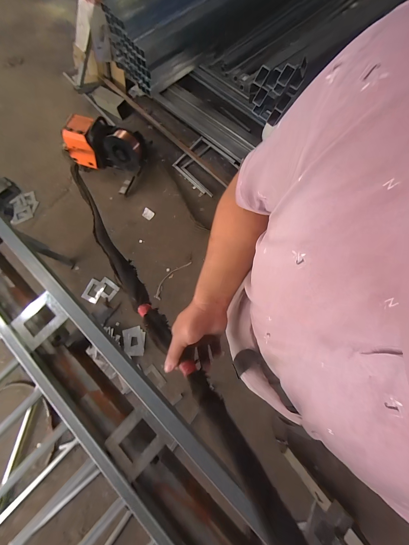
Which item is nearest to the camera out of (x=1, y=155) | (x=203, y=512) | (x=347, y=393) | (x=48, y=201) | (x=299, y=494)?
(x=347, y=393)

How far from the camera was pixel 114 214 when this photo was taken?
1576 millimetres

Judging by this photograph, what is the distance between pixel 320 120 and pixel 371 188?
8.3cm

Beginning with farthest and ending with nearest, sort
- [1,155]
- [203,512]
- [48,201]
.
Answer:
1. [1,155]
2. [48,201]
3. [203,512]

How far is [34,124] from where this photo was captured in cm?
197.5

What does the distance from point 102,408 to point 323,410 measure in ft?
2.043

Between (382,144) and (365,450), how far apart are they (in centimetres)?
27.9

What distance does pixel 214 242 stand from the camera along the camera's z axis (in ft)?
1.282

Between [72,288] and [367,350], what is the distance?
1.566 metres

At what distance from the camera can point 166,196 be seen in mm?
1666

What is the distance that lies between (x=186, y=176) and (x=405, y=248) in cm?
172.0

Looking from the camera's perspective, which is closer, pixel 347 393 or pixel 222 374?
pixel 347 393

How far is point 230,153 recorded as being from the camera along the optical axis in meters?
1.685

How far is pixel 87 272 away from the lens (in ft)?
5.008

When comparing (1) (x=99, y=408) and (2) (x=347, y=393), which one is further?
(1) (x=99, y=408)

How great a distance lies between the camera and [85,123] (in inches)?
57.36

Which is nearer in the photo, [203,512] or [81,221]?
[203,512]

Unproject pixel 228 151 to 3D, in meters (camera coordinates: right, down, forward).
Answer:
(0.185, -0.937, 1.686)

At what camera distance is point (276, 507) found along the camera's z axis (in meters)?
0.238

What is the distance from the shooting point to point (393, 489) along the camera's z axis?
0.711 feet

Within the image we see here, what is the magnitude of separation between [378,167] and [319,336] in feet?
0.514

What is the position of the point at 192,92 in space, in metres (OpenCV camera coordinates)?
(-0.097, -1.501, 1.820)

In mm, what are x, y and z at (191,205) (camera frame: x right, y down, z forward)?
(-101, -501, 1646)
